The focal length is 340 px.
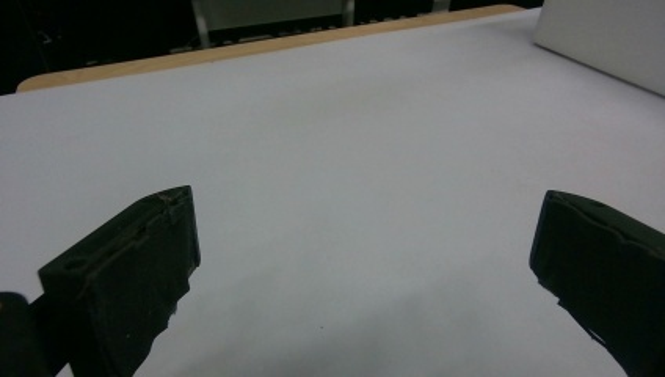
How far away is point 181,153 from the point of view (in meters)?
0.254

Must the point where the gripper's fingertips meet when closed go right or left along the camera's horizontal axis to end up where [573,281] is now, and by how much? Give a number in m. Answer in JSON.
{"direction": "right", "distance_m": 0.046}

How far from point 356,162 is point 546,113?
0.637 feet

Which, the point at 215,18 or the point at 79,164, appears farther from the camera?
the point at 215,18

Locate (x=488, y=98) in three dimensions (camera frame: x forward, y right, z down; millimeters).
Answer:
(329, 151, -88)

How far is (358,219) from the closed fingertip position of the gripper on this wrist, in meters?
0.096

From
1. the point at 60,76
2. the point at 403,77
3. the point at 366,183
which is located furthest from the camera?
the point at 60,76

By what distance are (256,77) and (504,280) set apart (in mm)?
292

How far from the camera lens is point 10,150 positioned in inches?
9.87

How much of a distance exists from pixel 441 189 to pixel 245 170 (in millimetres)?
136

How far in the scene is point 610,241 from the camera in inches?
2.66

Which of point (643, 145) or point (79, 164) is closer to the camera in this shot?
point (79, 164)

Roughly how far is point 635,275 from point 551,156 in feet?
0.757

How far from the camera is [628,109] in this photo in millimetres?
319

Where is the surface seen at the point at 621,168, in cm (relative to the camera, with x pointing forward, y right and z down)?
(25.2, 21.6, -1.5)

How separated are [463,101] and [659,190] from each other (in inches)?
6.28

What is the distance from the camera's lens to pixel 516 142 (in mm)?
274

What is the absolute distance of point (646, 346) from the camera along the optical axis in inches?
2.51

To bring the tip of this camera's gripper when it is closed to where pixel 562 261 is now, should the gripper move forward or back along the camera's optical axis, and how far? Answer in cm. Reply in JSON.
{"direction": "back", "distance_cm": 3.3}

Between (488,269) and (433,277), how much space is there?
0.103ft

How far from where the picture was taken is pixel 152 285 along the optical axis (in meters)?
0.070

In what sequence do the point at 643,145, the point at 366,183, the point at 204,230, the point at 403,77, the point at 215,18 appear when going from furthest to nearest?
the point at 215,18 > the point at 403,77 > the point at 643,145 > the point at 366,183 > the point at 204,230

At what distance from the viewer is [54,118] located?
0.285 meters

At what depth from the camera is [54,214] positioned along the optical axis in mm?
205

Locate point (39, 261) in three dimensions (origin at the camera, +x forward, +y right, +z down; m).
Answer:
(0.180, -0.156, 0.039)

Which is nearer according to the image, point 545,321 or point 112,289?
point 112,289

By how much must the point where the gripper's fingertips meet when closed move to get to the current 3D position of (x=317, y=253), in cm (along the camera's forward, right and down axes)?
(7.5, -1.8, 2.8)
